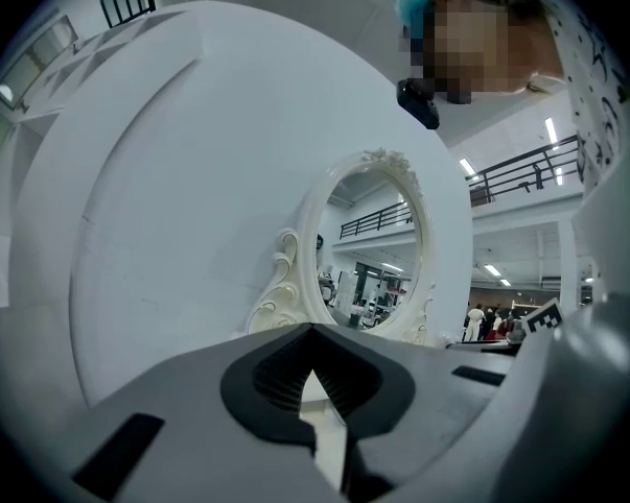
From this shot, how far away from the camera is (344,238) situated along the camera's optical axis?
47.7 cm

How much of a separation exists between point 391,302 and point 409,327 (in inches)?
4.66

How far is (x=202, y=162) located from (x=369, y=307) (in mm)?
685

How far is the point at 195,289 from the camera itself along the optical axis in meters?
0.350

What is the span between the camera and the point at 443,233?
25.57 inches

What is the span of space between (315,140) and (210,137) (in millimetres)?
336

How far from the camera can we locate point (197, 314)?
0.346 m

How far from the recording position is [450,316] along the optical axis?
651 millimetres

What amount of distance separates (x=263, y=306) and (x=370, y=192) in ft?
1.623

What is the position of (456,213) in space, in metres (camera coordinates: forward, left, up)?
(0.721, -0.815, 0.216)

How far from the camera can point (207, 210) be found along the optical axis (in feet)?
1.198

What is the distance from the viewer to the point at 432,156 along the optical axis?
69.7 cm

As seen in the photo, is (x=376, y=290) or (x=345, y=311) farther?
(x=376, y=290)

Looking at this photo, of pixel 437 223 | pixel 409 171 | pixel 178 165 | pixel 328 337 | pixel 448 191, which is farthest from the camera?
pixel 448 191

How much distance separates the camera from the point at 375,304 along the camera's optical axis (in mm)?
503

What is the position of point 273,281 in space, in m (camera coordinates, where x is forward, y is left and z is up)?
(0.380, 0.103, -0.074)

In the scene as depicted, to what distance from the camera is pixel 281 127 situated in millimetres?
431

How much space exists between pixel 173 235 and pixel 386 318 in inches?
27.97

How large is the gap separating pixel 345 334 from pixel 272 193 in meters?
0.415

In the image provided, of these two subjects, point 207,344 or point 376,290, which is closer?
point 207,344

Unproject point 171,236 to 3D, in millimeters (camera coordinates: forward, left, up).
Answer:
(333, 380, 38)

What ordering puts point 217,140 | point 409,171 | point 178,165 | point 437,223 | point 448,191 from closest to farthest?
point 178,165
point 217,140
point 409,171
point 437,223
point 448,191

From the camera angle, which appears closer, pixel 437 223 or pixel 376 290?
pixel 376 290
